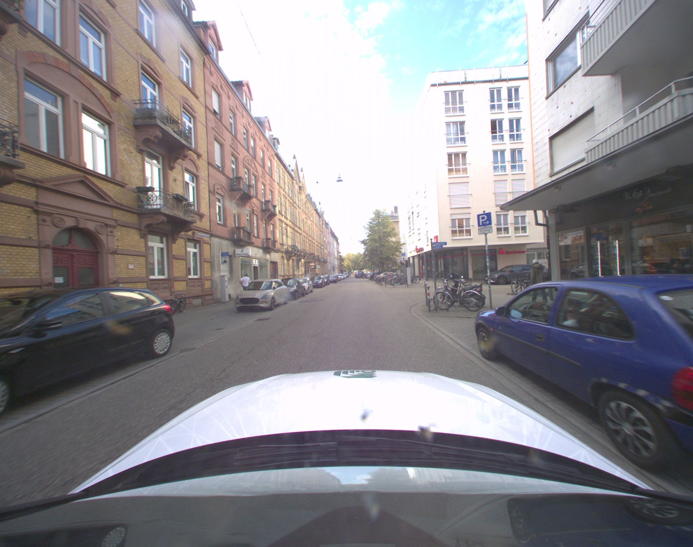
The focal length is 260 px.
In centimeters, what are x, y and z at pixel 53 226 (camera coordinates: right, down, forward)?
(-877, -133, 765)

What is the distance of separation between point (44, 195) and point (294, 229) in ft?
98.4

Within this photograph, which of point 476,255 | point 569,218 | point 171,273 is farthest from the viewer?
point 476,255

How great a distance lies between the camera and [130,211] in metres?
10.2

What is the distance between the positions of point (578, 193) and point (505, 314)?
6796 millimetres

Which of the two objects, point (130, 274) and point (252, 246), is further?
point (252, 246)

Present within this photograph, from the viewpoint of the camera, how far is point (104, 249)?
362 inches

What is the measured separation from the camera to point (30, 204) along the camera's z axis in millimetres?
7093

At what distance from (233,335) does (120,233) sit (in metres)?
6.70

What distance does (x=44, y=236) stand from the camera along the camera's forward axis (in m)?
7.42

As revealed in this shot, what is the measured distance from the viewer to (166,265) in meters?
12.3

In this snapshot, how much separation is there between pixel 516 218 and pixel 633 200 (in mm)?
17853

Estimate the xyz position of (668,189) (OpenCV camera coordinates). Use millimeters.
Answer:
(7506, -1922, 6139)

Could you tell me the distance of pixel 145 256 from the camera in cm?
1080

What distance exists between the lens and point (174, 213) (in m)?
12.8

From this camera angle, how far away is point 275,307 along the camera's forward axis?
42.1 ft

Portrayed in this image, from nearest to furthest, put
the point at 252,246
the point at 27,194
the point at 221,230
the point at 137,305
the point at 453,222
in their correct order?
the point at 137,305 → the point at 27,194 → the point at 221,230 → the point at 252,246 → the point at 453,222

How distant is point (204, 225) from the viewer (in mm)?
15284

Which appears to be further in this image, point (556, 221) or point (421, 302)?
point (421, 302)

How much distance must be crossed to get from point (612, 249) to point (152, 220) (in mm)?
17436

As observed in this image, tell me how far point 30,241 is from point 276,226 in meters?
22.2

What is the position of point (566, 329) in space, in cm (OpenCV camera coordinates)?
(221, 59, 266)

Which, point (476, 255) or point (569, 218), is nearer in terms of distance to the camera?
point (569, 218)
